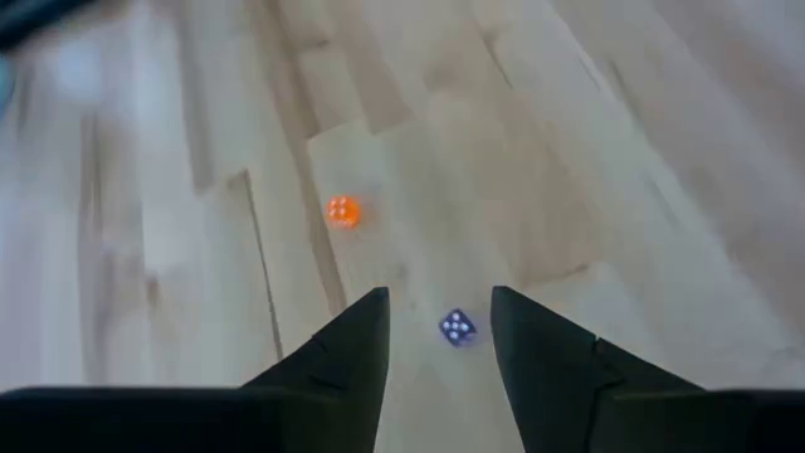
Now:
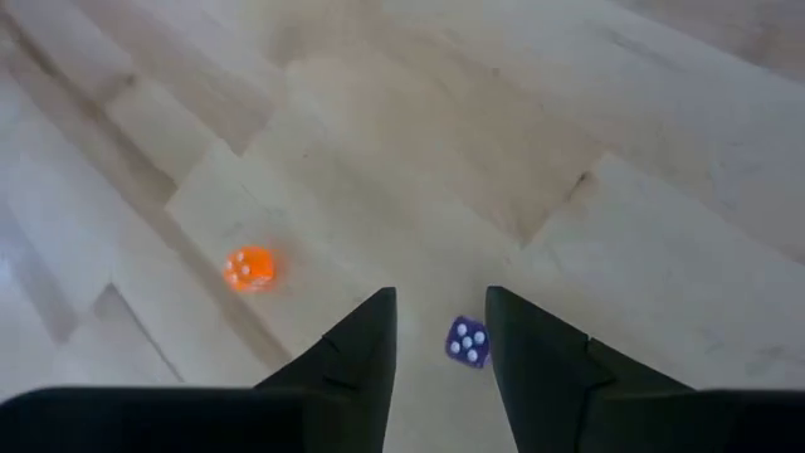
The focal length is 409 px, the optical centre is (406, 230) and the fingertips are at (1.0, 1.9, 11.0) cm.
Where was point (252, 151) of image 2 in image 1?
[381, 136]
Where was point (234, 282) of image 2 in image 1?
[330, 215]
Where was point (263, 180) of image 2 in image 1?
[379, 159]
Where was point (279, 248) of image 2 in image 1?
[367, 208]
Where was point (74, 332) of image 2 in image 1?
[209, 190]
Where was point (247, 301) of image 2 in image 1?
[329, 232]
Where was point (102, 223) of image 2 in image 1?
[259, 128]
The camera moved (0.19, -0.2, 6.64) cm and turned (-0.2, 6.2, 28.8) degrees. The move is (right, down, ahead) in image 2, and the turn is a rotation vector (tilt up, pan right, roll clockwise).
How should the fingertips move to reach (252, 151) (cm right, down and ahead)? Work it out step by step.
In image 1: (381, 136)
Lens distortion: small
Without the rotation = (381, 136) rotated by (0.2, -6.2, -28.8) degrees = (294, 168)
Shift in x = 294 - 252 = 42 px
Pixels from centre = 294 - 406 = -112 px
Depth = (focal length · move right - pixels from centre · move ahead) / shift = (409 · 0.19 - (-112) · 6.64) / 42 = (77.71 - (-743.68)) / 42 = 821.39 / 42 = 19.6 cm
Right of the camera = (x - centre x) · depth / focal length = (252 - 406) · 19.6 / 409 = -7.4 cm
Down from the camera = (y - centre y) · depth / focal length = (151 - 230) · 19.6 / 409 = -3.8 cm
Offset = (right, down, depth) - fingertips = (-7.4, -3.8, 19.6) - (1.0, 1.9, 11.0) = (-8.4, -5.7, 8.6) cm
Between the fingers? no
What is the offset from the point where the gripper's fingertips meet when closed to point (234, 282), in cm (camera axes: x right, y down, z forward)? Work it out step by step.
In image 1: (330, 215)
Lens distortion: small
Without the rotation = (330, 215) rotated by (0.2, -6.2, -28.8) degrees = (287, 264)
Shift in x = 287 - 234 = 53 px
Pixels from centre = 287 - 406 = -119 px
Depth = (focal length · move right - pixels from centre · move ahead) / shift = (409 · 0.19 - (-119) · 6.64) / 53 = (77.71 - (-790.16)) / 53 = 867.87 / 53 = 16.4 cm
Right of the camera = (x - centre x) · depth / focal length = (234 - 406) · 16.4 / 409 = -6.9 cm
Down from the camera = (y - centre y) · depth / focal length = (282 - 230) · 16.4 / 409 = 2.1 cm
Offset = (right, down, depth) - fingertips = (-6.9, 2.1, 16.4) - (1.0, 1.9, 11.0) = (-7.9, 0.2, 5.4) cm
Between the fingers? no
